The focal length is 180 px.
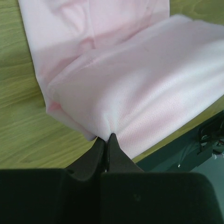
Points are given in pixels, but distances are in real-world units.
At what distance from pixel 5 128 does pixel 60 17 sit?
0.521 ft

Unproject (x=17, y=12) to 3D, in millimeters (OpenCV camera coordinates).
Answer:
(-108, -114, 211)

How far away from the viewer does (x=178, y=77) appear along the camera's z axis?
0.179 metres

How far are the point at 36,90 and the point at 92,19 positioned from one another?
0.414ft

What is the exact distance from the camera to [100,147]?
0.358ft

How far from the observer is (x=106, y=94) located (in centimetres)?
15.4

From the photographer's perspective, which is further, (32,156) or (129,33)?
(129,33)

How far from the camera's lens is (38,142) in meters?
0.261

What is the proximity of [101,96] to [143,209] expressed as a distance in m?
0.127

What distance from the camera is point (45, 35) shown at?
0.232 meters

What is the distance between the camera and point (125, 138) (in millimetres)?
155

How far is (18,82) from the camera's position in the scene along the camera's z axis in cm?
22.9

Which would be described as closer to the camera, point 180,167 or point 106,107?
point 106,107

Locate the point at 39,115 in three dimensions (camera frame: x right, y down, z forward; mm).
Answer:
(-99, 5, 253)

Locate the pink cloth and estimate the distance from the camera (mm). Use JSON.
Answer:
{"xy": [151, 79], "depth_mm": 173}

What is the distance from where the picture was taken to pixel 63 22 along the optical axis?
0.786ft

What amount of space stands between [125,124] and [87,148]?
168mm
